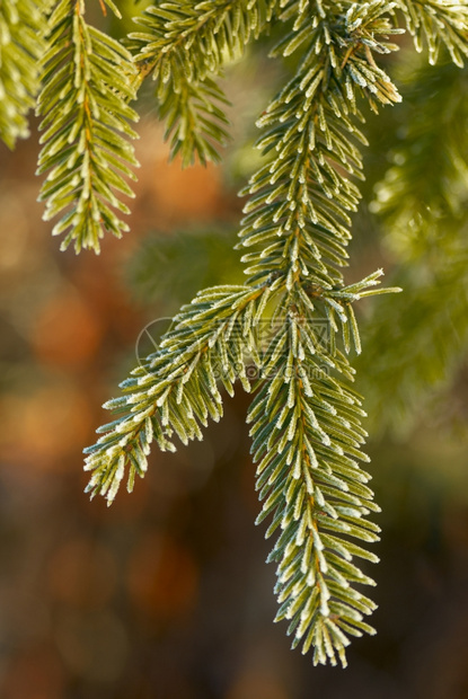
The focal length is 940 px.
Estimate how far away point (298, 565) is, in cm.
29.3
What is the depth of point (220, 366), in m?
0.318
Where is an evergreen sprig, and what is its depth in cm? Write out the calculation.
Location: (176, 386)
Opposite edges: (93, 494), (250, 289)
Span in the image = √((250 − 93)² + (494 − 289)²) = 258 px
Actual span ≈ 8.5 cm
Depth = focal length × actual span ÷ span in the image = 940 × 8.5 ÷ 258 = 31.0 cm
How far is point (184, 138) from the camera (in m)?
0.369
